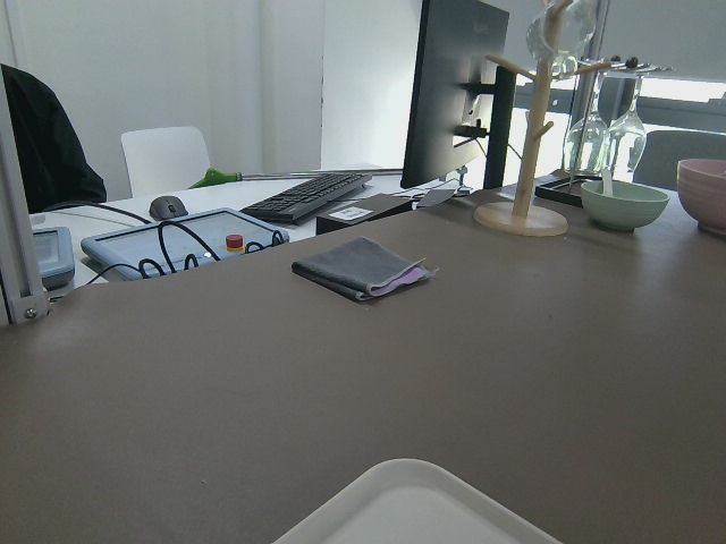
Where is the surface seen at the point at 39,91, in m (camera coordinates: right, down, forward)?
(-0.821, -0.466, 1.330)

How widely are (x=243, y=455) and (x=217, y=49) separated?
2.495 metres

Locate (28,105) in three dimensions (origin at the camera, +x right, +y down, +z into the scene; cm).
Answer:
(-82.6, -41.8, 129.6)

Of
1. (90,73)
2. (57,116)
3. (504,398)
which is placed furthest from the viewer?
(90,73)

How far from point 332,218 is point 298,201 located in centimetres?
26.7

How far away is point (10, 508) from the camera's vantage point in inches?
11.65

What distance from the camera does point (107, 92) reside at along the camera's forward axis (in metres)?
2.269

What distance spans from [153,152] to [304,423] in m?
1.862

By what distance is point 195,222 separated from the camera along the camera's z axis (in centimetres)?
101.2

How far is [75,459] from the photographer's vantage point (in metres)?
0.333

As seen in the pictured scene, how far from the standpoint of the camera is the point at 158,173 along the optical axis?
1.996 meters

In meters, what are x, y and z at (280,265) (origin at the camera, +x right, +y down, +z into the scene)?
(-0.101, -0.011, 0.646)

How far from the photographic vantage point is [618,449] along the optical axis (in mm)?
370

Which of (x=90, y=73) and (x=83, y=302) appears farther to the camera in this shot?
(x=90, y=73)

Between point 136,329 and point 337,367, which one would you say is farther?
point 136,329

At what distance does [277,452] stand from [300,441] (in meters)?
0.018

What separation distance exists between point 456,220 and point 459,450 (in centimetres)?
55.2

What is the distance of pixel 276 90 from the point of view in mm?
2418

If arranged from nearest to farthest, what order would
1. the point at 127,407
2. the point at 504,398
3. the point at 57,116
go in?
1. the point at 127,407
2. the point at 504,398
3. the point at 57,116

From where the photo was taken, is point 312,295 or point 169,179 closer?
point 312,295

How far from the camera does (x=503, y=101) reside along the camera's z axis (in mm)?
1042

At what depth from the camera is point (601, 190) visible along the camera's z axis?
925mm

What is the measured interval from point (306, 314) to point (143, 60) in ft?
7.358
